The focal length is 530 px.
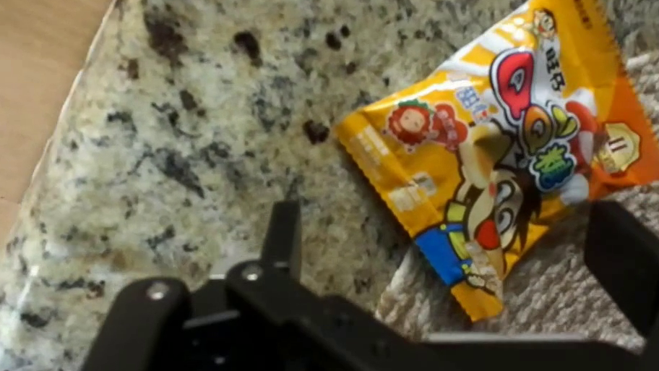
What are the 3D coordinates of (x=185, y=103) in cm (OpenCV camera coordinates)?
(-4.2, -2.4, 15.6)

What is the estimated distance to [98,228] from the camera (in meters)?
0.15

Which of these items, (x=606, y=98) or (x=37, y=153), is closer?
(x=606, y=98)

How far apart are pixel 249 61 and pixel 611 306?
0.21 m

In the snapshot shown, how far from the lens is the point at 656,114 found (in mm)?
244

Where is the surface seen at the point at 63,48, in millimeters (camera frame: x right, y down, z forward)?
(-118, -61, 238)

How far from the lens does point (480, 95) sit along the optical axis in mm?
175

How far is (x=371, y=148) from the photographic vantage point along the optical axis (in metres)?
0.18

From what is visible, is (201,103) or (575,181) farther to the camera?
(575,181)

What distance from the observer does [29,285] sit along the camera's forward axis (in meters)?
0.15

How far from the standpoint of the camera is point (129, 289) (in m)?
0.11

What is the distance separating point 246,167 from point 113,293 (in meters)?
0.05

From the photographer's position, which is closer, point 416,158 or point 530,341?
point 530,341

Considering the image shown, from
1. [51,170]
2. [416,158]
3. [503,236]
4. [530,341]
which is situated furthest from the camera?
[503,236]

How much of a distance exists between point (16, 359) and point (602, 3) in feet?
0.82

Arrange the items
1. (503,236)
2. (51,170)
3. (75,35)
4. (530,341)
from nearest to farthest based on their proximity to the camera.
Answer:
1. (530,341)
2. (51,170)
3. (503,236)
4. (75,35)

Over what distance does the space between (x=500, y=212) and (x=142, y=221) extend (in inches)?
4.88

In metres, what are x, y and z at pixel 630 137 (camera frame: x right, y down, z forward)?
(0.120, -0.019, 0.207)

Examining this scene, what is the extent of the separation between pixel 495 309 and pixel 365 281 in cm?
4.8

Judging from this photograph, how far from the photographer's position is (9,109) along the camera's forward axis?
0.23 meters

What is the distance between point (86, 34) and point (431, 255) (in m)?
0.18

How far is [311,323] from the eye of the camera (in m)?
0.09

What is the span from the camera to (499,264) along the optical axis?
0.19 m
